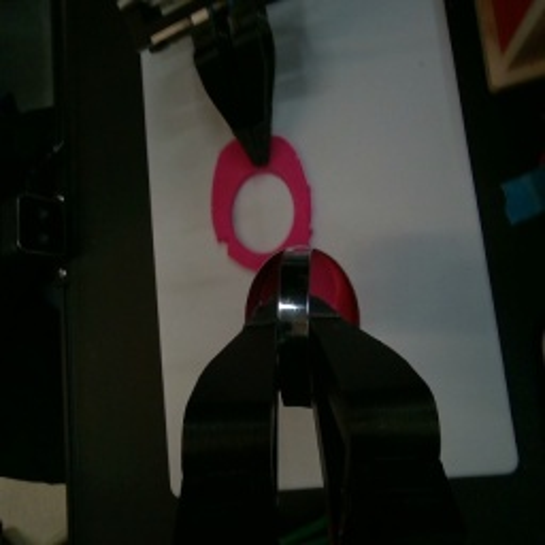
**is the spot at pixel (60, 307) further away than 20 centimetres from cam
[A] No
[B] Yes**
[B]

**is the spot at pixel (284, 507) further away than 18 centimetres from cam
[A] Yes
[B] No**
[A]

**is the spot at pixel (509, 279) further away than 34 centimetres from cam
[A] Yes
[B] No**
[B]

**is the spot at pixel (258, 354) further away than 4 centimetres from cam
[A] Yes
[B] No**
[A]

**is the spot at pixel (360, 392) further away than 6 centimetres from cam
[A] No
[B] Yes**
[B]

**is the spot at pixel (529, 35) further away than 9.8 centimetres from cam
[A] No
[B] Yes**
[B]

